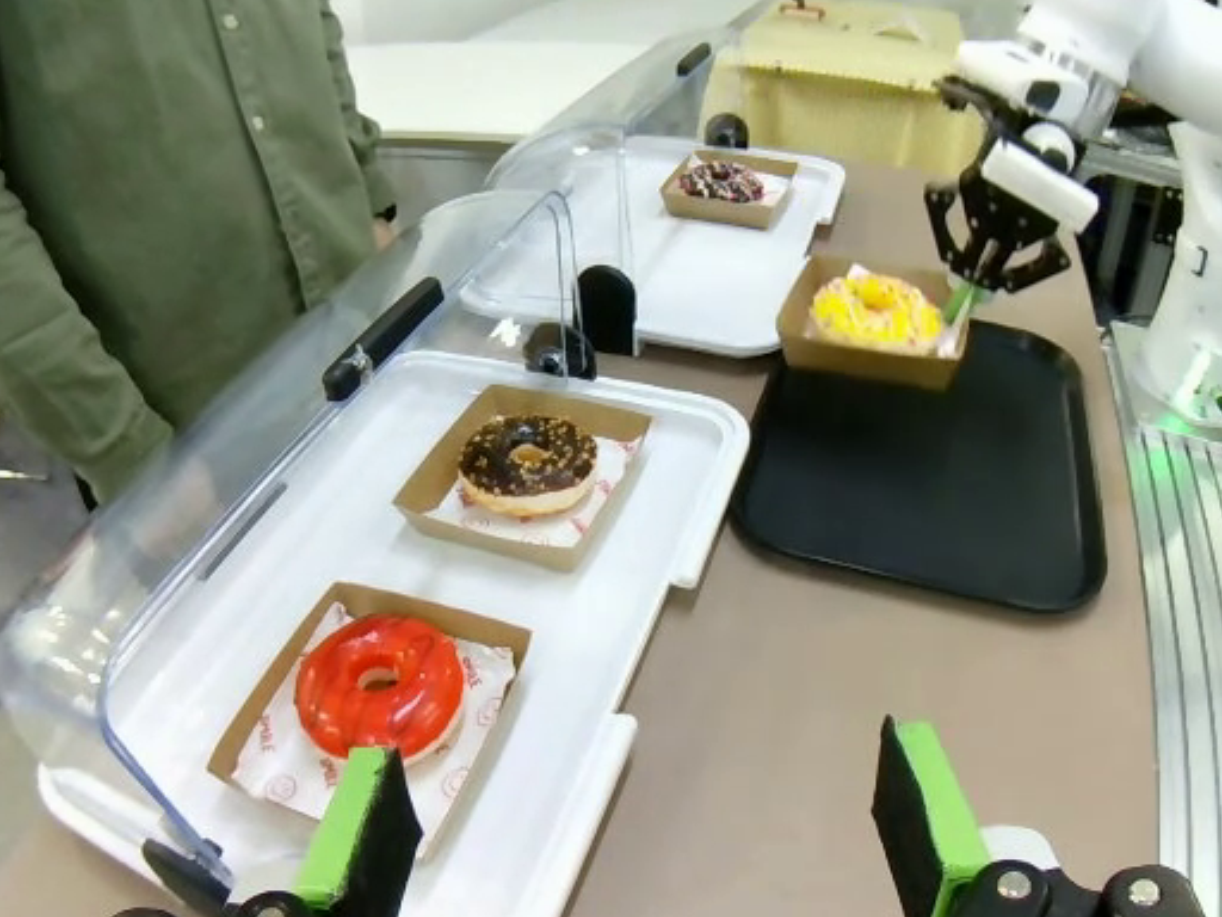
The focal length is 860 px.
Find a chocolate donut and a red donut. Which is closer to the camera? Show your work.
Chocolate donut: pixel (526, 466), depth ≈ 57.3 cm
Red donut: pixel (383, 684), depth ≈ 44.9 cm
Depths: 44.9 < 57.3
Closer to the camera: red donut
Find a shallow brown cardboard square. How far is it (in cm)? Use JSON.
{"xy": [607, 421], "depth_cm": 62.2}
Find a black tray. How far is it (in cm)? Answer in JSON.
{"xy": [963, 490], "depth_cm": 58.0}
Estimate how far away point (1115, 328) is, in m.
0.97
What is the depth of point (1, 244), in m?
0.44
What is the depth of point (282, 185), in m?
0.60
